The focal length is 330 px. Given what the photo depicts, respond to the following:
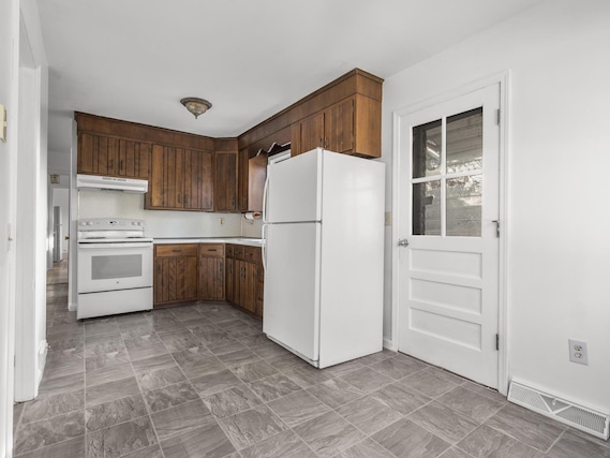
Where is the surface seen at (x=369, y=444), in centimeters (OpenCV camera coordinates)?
(33, 110, 169)

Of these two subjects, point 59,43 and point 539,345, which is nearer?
point 539,345

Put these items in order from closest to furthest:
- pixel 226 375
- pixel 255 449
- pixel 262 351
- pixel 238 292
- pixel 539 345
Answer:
pixel 255 449, pixel 539 345, pixel 226 375, pixel 262 351, pixel 238 292

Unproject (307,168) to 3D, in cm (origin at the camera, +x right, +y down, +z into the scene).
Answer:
(2, -49, 274)

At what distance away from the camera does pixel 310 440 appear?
1.73 meters

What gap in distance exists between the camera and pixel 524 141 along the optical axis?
209cm

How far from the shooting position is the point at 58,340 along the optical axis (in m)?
3.28

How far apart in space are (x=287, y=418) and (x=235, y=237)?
4017 mm

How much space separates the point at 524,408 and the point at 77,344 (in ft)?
11.9

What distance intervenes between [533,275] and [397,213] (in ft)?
3.76

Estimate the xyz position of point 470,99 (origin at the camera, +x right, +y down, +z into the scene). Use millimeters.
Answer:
(1200, -942, 2386)

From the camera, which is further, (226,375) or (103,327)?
(103,327)

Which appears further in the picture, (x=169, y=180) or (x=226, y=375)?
(x=169, y=180)

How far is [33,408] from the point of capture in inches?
81.7

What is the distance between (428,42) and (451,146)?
2.57 ft

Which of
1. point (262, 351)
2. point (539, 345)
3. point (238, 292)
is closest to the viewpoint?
point (539, 345)

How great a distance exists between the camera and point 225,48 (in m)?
2.64

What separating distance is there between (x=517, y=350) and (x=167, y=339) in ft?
9.73

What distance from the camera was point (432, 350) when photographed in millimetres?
2626

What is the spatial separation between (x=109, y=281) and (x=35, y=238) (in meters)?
1.98

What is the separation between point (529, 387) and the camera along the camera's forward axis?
6.69 feet

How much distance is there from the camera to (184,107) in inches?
155

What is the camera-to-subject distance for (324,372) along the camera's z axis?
8.34 feet
